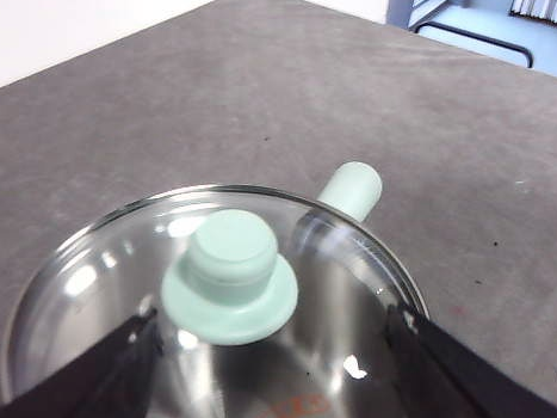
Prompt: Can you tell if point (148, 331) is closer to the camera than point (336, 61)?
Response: yes

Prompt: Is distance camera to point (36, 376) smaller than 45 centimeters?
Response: yes

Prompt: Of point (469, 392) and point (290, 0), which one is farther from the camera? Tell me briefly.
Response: That would be point (290, 0).

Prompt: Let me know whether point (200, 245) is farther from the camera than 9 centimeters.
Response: yes

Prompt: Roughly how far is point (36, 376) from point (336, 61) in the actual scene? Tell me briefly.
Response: It's about 60.6 centimeters.

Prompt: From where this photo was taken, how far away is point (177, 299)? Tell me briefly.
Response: The camera is 19.3 centimeters from point (177, 299).

